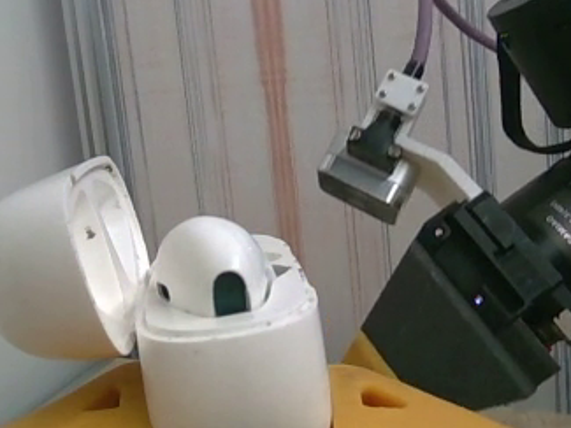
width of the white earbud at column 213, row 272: 1.3 cm
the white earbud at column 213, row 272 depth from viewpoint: 7.0 cm
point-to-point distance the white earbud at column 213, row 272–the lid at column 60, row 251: 1.7 cm
